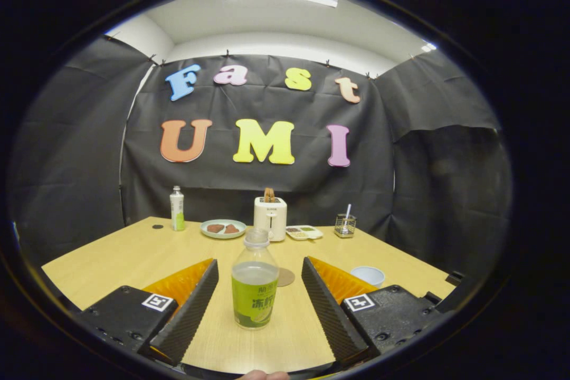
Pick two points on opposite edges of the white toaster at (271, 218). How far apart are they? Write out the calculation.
Real size: about 11.9 cm
Edges: (254, 218), (286, 219)
Size in the image = sqrt((286 - 254)^2 + (219 - 218)^2) = 32 px
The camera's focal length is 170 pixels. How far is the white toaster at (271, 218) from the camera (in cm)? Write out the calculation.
Depth = focal length * real size / size in the image = 170 * 11.9 / 32 = 63.2 cm
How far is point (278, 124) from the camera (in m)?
0.896
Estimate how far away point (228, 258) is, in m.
0.459
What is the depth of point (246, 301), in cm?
16.7
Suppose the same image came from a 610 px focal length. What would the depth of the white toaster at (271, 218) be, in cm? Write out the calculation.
Depth = focal length * real size / size in the image = 610 * 11.9 / 32 = 226.8 cm
